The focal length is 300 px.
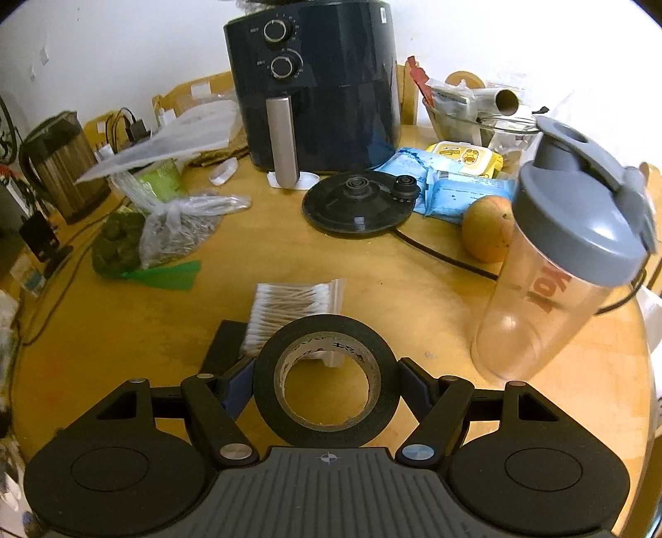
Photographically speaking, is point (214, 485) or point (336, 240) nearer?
point (214, 485)

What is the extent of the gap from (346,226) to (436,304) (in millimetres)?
138

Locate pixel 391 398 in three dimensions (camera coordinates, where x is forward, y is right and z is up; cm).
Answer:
(11.3, 2.4, -4.7)

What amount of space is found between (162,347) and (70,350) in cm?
16.8

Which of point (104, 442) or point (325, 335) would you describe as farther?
point (325, 335)

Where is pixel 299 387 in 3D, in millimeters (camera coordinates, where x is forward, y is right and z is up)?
(242, -25, -89)

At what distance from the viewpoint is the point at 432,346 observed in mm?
242

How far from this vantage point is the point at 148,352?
0.903ft

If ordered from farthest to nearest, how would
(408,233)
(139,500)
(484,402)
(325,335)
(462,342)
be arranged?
1. (408,233)
2. (462,342)
3. (325,335)
4. (484,402)
5. (139,500)

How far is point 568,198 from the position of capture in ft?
0.326

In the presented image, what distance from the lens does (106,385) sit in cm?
25.2

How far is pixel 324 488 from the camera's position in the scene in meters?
0.043

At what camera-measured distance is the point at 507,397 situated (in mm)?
73

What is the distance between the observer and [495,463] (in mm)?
45

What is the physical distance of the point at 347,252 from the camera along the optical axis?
0.337 m

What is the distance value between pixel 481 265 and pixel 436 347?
0.108 meters

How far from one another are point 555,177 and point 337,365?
0.680 ft
